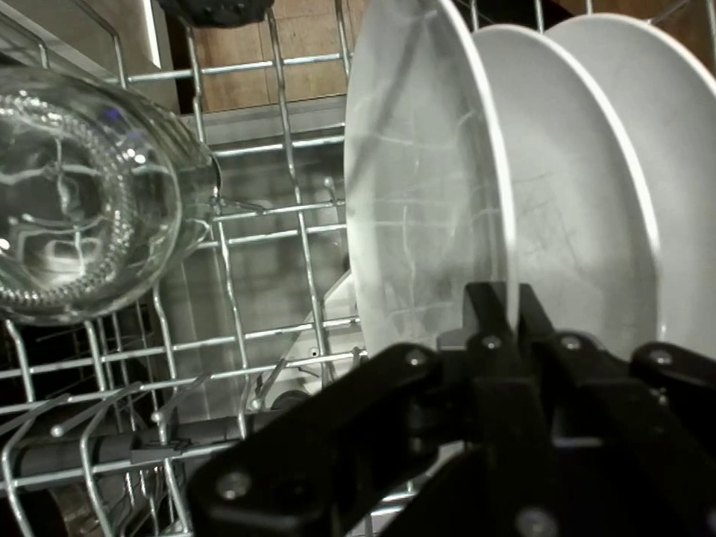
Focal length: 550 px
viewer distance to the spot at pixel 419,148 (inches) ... 9.6
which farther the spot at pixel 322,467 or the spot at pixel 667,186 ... spot at pixel 667,186
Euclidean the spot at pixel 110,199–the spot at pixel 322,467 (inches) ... 4.5
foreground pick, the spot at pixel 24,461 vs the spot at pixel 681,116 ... spot at pixel 681,116
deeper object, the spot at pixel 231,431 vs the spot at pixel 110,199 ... spot at pixel 231,431
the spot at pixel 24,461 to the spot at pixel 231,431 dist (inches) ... 4.3
